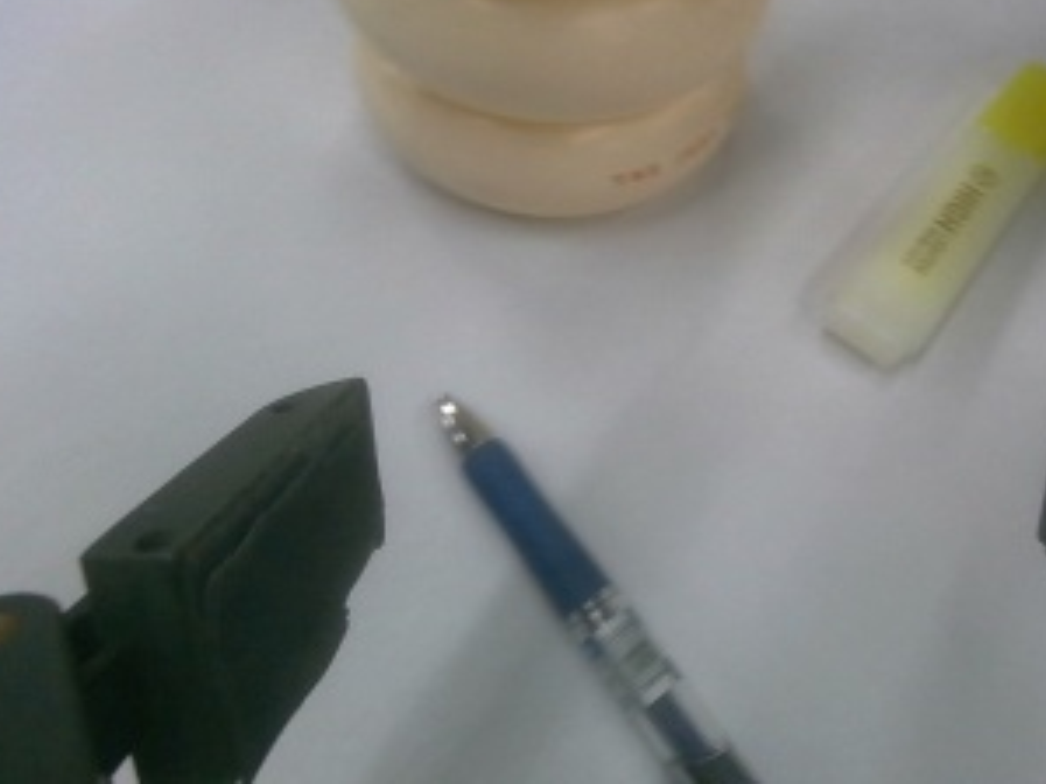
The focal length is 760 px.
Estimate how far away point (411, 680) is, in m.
0.143
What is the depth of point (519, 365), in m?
0.178
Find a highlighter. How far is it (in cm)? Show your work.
Location: (904, 285)
Opposite edges: (921, 186), (996, 238)
Apparent size = √((996 − 921)² + (238 − 186)²) = 91 px
Physical size ≈ 2.4 cm
Distance from the camera = focal length × physical size / apparent size = 760 × 2.4 / 91 = 20.0 cm
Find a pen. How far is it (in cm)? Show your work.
Location: (641, 673)
Opposite edges: (561, 615), (610, 581)
Apparent size = √((610 − 561)² + (615 − 581)²) = 60 px
Physical size ≈ 1.1 cm
Distance from the camera = focal length × physical size / apparent size = 760 × 1.1 / 60 = 13.9 cm
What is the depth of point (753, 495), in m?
0.168
